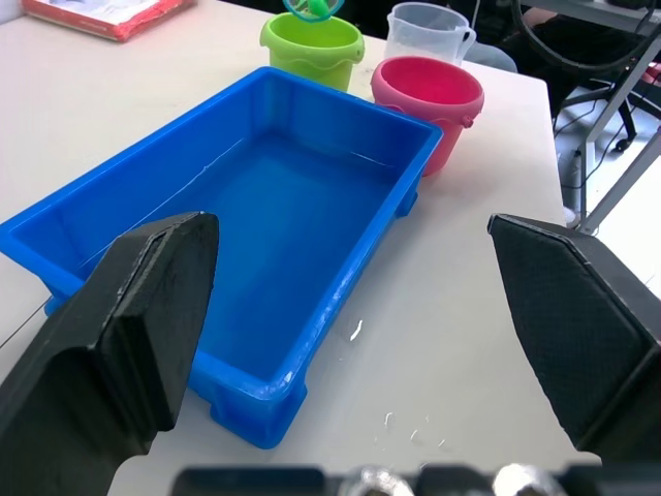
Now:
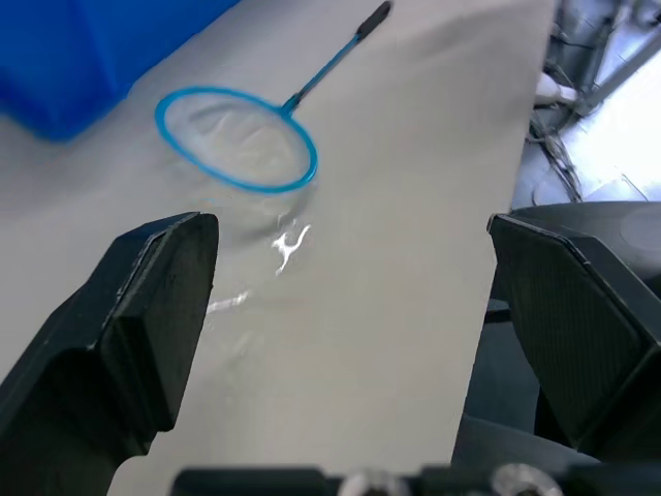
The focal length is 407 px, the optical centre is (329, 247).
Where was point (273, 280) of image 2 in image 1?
out of view
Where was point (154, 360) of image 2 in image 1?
on the gripper
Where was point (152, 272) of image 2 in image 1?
on the gripper
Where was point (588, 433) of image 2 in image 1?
on the gripper
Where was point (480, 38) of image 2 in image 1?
hidden
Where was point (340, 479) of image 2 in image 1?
on the gripper
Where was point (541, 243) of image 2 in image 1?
on the gripper
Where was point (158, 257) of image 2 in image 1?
on the gripper
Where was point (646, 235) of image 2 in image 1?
out of view
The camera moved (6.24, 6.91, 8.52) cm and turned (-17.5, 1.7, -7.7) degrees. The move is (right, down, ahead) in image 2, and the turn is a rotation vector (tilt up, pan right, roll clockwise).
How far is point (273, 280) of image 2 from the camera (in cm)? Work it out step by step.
Same point in image 1: out of view, so can't triangulate
Estimated depth ≈ 16.6 cm
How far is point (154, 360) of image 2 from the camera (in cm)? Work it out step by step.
Same point in image 1: it moves with the camera, so can't triangulate
Estimated depth ≈ 6.1 cm
